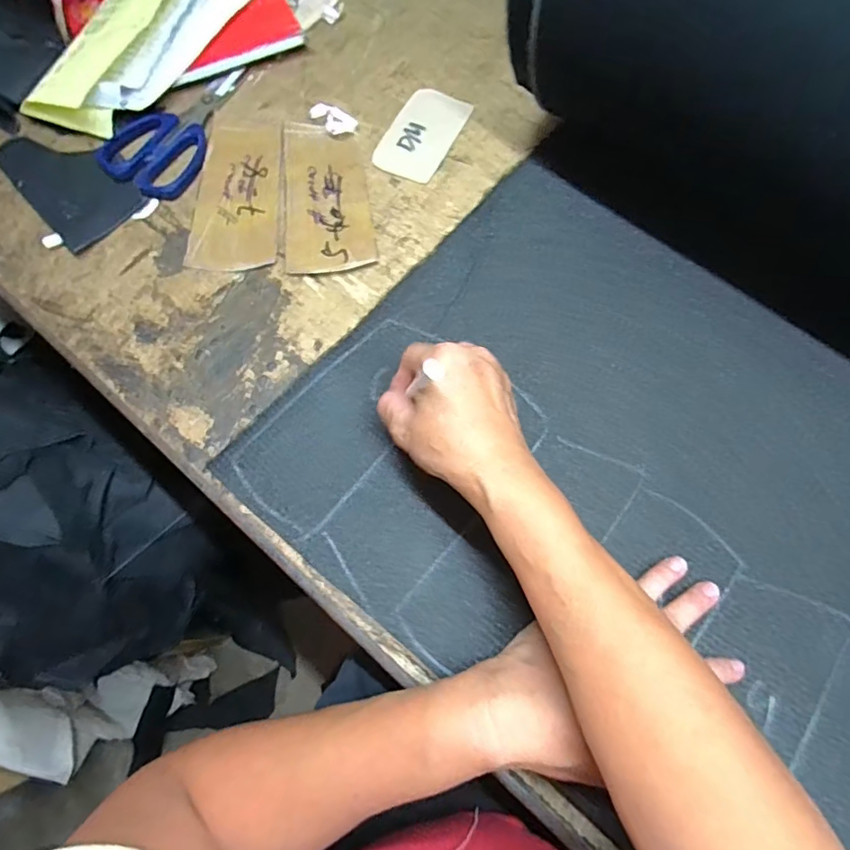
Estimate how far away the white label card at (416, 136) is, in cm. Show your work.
Edges: (446, 94), (395, 176)
Physical span across the view: about 8.4 cm
Apparent span = sqrt((446 - 395)^2 + (176 - 94)^2) = 97 px
Focal length: about 530 px
Distance = focal length * physical span / apparent span = 530 * 8.4 / 97 = 45.9 cm
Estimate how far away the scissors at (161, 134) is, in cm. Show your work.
Edges: (243, 67), (137, 188)
Physical span across the view: about 14.2 cm
Apparent span = sqrt((243 - 137)^2 + (188 - 67)^2) = 161 px
Distance = focal length * physical span / apparent span = 530 * 14.2 / 161 = 46.7 cm
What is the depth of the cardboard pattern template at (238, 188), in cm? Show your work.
Edges: (240, 124), (229, 272)
Physical span across the view: about 12.5 cm
Apparent span = sqrt((240 - 229)^2 + (272 - 124)^2) = 148 px
Distance = focal length * physical span / apparent span = 530 * 12.5 / 148 = 44.8 cm
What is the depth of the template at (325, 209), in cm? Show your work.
Edges: (316, 127), (317, 275)
Physical span across the view: about 12.4 cm
Apparent span = sqrt((317 - 316)^2 + (275 - 127)^2) = 148 px
Distance = focal length * physical span / apparent span = 530 * 12.4 / 148 = 44.4 cm
